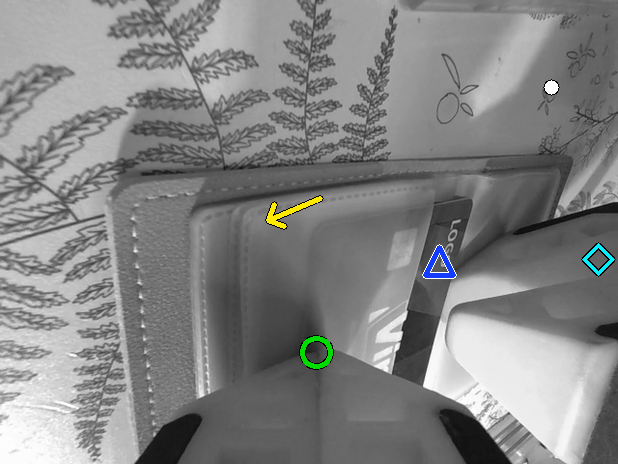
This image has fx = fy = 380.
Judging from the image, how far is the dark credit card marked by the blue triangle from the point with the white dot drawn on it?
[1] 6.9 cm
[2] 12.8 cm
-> [1] 6.9 cm
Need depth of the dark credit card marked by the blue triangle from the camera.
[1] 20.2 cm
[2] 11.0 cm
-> [2] 11.0 cm
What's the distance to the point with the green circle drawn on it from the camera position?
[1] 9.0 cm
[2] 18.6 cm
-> [1] 9.0 cm
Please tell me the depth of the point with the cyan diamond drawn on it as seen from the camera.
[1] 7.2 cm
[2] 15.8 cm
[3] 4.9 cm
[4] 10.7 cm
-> [4] 10.7 cm
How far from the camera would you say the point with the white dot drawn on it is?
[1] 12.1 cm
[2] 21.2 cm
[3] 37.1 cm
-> [1] 12.1 cm
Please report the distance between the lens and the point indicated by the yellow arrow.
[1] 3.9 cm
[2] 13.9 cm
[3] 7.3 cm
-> [3] 7.3 cm
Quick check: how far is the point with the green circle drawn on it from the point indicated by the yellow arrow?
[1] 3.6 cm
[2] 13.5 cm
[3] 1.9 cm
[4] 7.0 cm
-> [1] 3.6 cm
